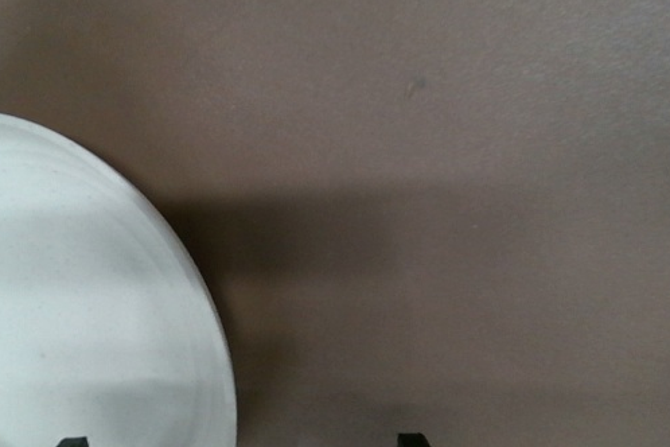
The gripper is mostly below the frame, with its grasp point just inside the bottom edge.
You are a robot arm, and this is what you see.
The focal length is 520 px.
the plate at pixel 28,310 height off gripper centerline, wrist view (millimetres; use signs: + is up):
30
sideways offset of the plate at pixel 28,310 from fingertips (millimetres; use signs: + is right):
-94
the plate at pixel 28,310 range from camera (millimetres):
218
